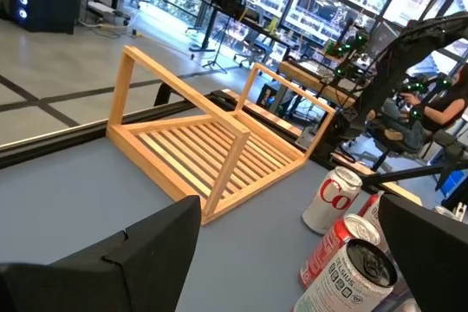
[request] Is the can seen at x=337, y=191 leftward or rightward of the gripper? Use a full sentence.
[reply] From the hand's current position, the can seen at x=337, y=191 is to the right.
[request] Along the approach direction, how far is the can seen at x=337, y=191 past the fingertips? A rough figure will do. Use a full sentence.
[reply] The forward offset of the can seen at x=337, y=191 from the gripper's fingertips along the gripper's pointing direction is 13 inches.
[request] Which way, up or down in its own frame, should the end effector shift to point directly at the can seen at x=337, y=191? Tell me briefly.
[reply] Go down.
